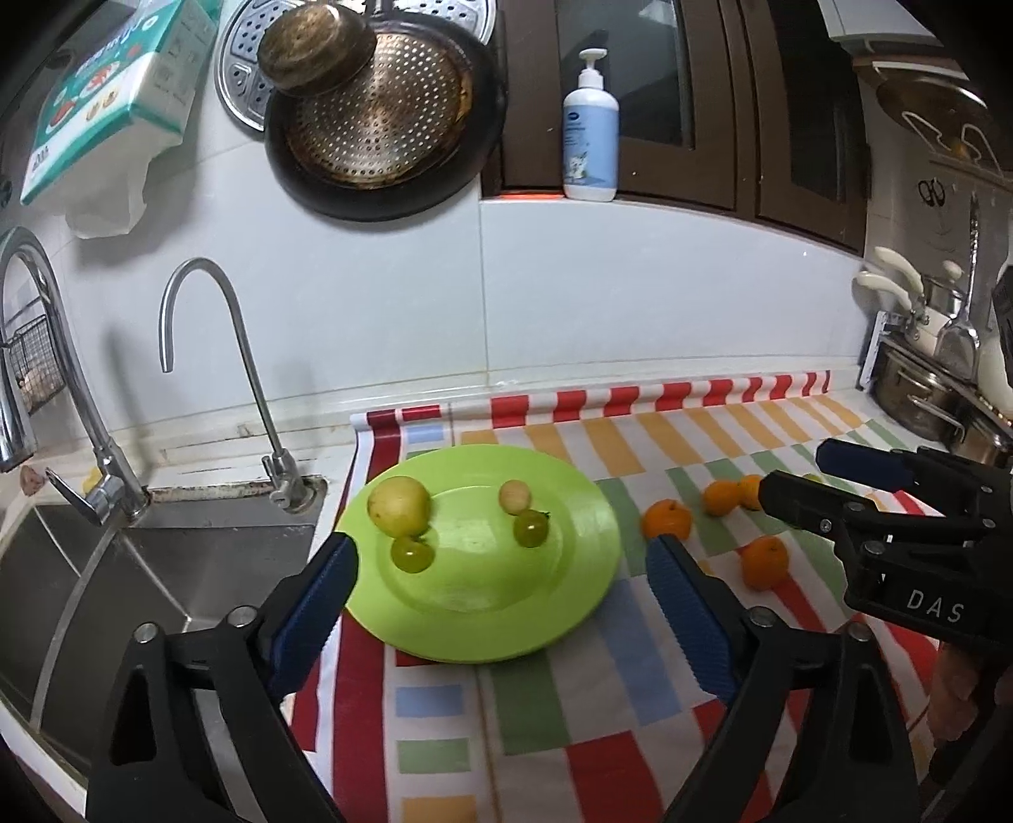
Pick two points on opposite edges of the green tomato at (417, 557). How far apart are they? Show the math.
True size: about 3.1 cm
Edges: (390, 548), (432, 562)
Apparent size = sqrt((432 - 390)^2 + (562 - 548)^2) = 44 px
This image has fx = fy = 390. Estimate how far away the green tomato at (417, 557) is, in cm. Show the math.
Distance from the camera = focal length * true size / apparent size = 390 * 3.1 / 44 = 27.5 cm
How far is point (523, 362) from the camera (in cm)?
43.1
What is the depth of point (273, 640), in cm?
6.2
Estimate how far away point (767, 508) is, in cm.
12.7
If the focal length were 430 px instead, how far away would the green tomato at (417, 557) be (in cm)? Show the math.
Distance from the camera = focal length * true size / apparent size = 430 * 3.1 / 44 = 30.3 cm
